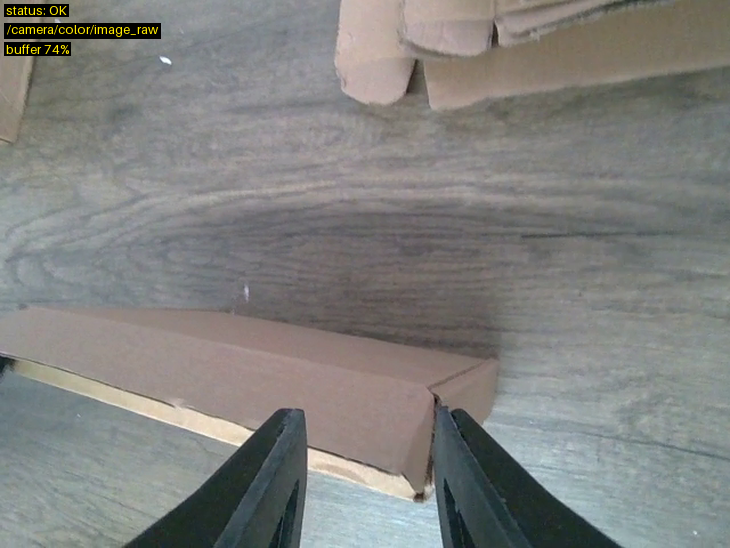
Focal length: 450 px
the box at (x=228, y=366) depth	6.5 inches
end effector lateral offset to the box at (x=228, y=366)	2.1 inches to the left
